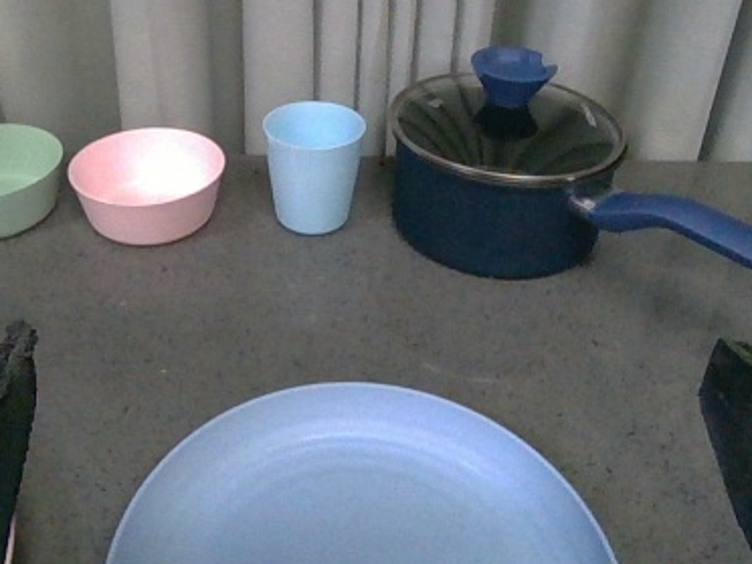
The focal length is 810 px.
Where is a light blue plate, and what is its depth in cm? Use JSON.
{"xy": [366, 520], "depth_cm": 39.1}
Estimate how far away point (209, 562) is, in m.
0.368
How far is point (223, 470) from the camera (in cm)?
40.1
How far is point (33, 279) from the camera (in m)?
0.554
